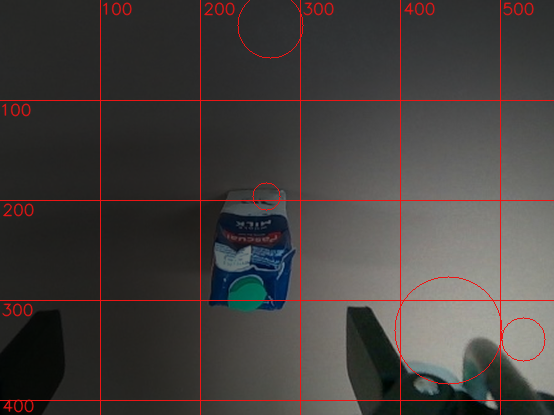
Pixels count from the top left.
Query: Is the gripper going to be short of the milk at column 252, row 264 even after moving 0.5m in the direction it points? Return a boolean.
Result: false
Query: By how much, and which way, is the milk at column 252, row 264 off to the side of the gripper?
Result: Just about 0.028m right.
